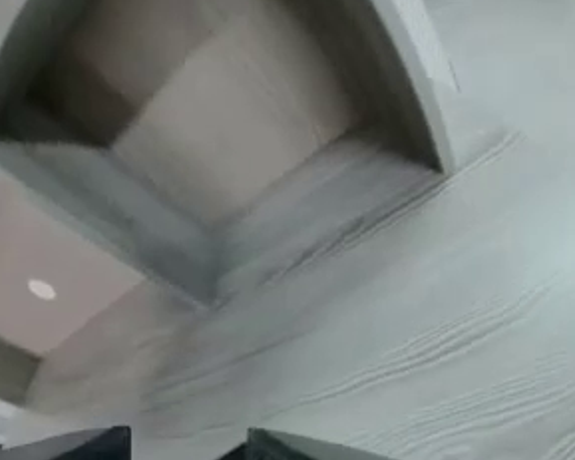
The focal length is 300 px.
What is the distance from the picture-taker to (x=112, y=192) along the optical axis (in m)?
0.247

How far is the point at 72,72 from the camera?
22.6 cm

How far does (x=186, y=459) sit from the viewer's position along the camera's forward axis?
0.193 meters

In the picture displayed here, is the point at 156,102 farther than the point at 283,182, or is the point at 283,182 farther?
the point at 283,182

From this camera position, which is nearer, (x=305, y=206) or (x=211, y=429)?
(x=211, y=429)

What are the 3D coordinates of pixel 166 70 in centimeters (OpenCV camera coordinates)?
(-10.4, -15.4, 25.6)

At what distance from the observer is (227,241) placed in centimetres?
34.1

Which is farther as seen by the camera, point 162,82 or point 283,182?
point 283,182

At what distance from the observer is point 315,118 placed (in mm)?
320

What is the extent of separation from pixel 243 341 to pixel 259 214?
0.479ft

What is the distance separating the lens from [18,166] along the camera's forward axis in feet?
0.534

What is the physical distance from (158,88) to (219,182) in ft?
0.400

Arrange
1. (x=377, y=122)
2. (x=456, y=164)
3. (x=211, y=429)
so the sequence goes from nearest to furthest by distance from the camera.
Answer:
1. (x=211, y=429)
2. (x=456, y=164)
3. (x=377, y=122)

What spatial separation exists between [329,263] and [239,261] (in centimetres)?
10.3

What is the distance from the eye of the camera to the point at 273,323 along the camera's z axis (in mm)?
240

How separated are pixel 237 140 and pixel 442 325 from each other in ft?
0.817

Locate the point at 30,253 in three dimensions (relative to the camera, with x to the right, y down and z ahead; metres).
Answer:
(-0.374, 0.023, 0.337)

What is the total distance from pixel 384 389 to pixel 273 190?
9.39 inches

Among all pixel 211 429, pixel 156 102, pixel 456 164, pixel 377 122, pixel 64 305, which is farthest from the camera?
pixel 64 305

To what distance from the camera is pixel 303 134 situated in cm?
32.8

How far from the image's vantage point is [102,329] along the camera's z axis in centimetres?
39.4

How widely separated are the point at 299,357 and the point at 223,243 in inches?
6.91

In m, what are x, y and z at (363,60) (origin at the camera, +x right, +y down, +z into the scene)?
(0.071, -0.145, 0.261)
